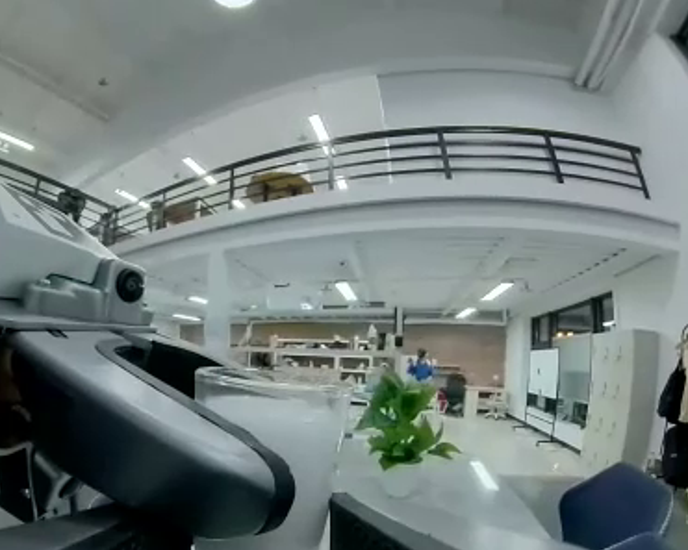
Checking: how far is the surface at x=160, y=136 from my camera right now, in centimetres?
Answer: Depth: 434.4 cm.
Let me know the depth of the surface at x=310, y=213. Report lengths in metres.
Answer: 3.140 m.
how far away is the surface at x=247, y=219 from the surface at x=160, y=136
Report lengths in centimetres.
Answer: 306.2 cm or so.
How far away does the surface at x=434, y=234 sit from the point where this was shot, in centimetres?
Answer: 307.7 cm or so.
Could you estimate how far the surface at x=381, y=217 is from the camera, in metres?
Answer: Around 3.000 m.
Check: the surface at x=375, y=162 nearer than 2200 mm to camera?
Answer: no
